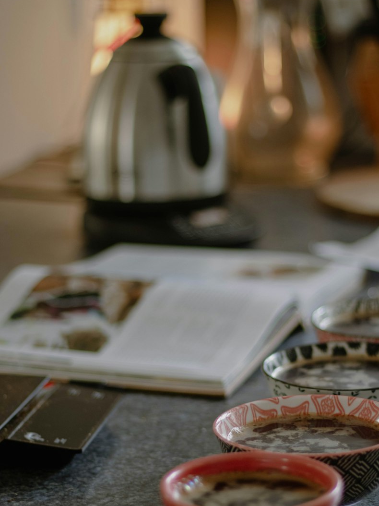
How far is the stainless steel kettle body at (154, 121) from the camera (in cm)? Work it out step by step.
Edge pixels: (154, 13), (154, 204)
True span ≈ 20.0 cm
Span in pixels = 204 - 13 = 191 px
Focal length ≈ 1720 px
Depth = focal length * true span / span in pixels = 1720 * 20.0 / 191 = 180.1 cm
